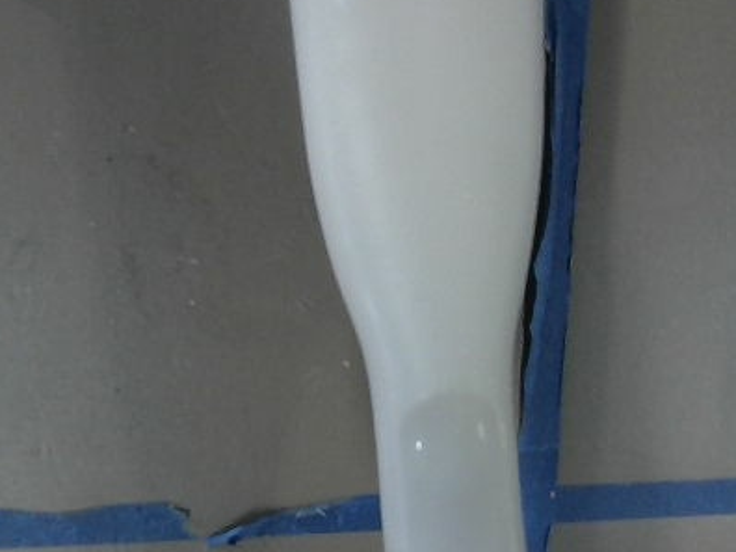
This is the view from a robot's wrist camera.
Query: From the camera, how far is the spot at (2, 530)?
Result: approximately 19.5 centimetres
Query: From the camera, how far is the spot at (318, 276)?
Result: approximately 19.0 centimetres
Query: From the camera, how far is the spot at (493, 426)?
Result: approximately 13.5 centimetres
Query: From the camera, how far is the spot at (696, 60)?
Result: approximately 18.7 centimetres
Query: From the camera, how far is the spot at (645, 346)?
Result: approximately 20.0 centimetres
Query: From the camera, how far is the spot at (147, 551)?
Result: approximately 20.0 centimetres
